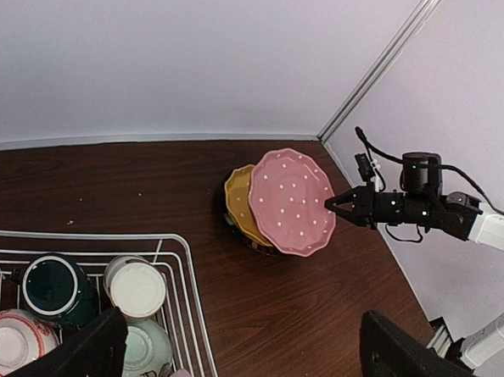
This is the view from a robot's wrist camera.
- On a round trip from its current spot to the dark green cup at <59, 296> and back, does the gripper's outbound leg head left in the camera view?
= yes
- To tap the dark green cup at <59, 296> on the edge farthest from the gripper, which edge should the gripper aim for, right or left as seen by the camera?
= left
